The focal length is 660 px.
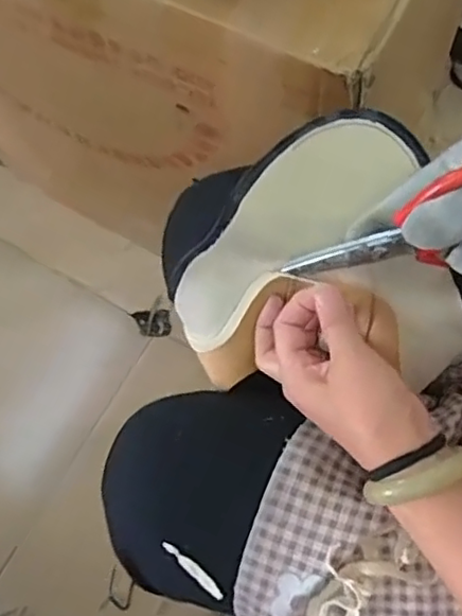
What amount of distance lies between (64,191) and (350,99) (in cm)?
70.7

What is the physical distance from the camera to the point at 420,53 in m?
1.153

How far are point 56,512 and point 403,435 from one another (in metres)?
0.824

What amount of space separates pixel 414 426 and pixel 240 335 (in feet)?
0.461

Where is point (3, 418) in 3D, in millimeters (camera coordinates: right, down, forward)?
(-340, 171, 1052)

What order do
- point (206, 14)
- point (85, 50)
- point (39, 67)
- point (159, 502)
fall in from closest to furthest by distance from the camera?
1. point (159, 502)
2. point (206, 14)
3. point (85, 50)
4. point (39, 67)

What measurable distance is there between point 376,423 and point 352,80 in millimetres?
307

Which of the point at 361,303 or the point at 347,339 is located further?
the point at 361,303

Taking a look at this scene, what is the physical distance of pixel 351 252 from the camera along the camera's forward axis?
0.401 metres

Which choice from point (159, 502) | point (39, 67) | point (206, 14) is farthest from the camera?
point (39, 67)

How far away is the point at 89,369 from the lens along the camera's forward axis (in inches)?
42.95

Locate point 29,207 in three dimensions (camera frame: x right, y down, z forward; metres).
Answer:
(-0.345, -0.174, 1.217)

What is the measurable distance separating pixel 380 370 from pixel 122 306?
80.8cm

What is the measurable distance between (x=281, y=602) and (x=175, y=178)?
569 mm

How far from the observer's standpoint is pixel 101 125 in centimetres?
79.4

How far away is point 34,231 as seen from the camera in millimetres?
1197

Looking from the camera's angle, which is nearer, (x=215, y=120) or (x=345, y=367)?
(x=345, y=367)

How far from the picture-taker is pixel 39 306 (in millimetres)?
1112

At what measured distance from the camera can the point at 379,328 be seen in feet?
1.385

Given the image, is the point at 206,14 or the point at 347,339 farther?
the point at 206,14

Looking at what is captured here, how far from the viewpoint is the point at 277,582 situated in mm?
370

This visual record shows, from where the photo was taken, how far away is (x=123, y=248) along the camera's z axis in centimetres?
116.8

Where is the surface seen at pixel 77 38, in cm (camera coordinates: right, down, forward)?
(-14.1, -25.5, 66.1)
